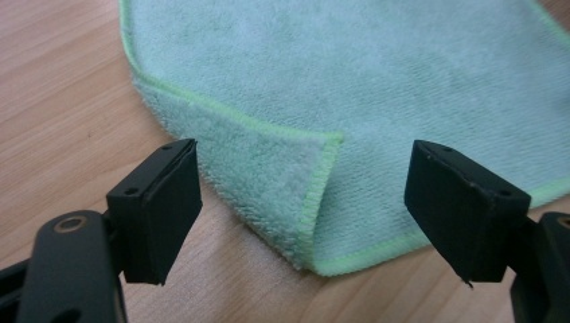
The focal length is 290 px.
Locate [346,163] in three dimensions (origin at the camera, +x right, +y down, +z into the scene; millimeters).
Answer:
(30, 1, 141)

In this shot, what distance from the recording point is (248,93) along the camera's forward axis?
162mm

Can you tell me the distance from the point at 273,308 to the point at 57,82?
0.17m

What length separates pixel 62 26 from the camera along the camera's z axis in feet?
0.63

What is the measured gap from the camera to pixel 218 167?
4.62 inches

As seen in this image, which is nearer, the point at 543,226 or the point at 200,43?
the point at 543,226

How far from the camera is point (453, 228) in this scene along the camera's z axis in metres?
0.08

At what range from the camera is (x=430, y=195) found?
0.293 feet

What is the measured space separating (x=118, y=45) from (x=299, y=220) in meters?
0.17

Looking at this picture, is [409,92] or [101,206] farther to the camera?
[409,92]

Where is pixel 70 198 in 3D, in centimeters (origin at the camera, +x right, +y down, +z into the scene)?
(-10.1, 1.8, 13.7)

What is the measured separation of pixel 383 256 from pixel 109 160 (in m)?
0.14

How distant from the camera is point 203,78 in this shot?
0.550 ft

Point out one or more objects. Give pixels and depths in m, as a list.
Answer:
- cloth (375,86): 0.162 m

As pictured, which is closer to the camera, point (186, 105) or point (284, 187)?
point (284, 187)

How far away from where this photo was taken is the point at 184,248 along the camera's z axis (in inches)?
4.95

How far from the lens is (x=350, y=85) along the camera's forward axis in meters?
0.16

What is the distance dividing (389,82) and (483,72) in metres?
0.06
